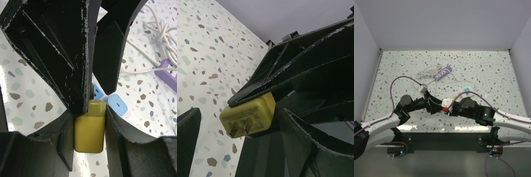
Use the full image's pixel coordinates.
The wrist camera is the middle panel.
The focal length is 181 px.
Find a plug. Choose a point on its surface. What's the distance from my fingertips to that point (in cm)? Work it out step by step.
Where the fingertips would meet: pixel (239, 111), depth ≈ 14.8 cm
Plug: pixel (247, 116), depth ≈ 14.6 cm
Ahead = object depth − fingertip depth = 14.6 − 14.8 = -0.2 cm
Right of the fingertips ≈ 0.7 cm
Down from the fingertips ≈ 0.4 cm
Distance = √(ahead² + right² + down²) = √((-0.2)² + 0.7² + 0.4²) = 0.8 cm
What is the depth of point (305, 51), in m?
0.13
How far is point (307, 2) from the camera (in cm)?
64.0
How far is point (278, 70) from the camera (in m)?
0.15
